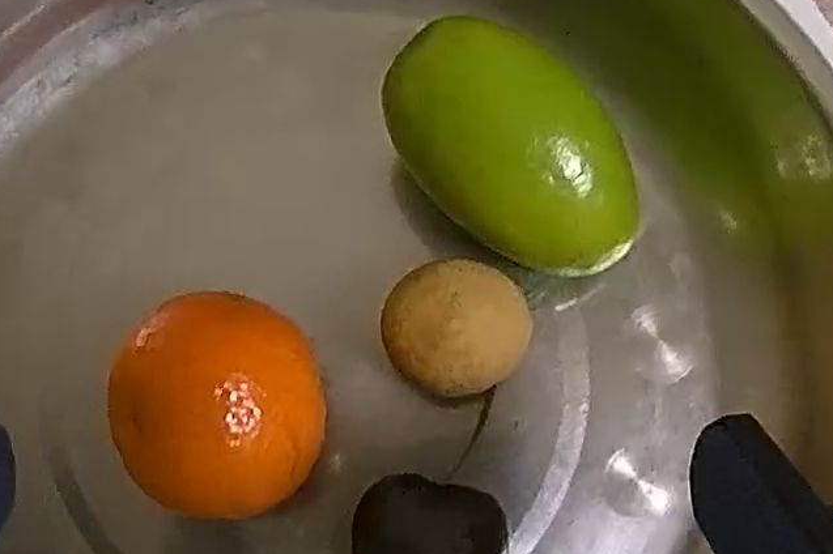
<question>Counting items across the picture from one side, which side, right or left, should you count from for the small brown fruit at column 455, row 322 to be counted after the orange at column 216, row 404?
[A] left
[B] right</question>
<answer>[A] left</answer>
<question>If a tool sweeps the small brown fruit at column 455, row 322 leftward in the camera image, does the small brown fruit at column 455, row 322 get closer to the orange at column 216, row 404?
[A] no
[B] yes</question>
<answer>[B] yes</answer>
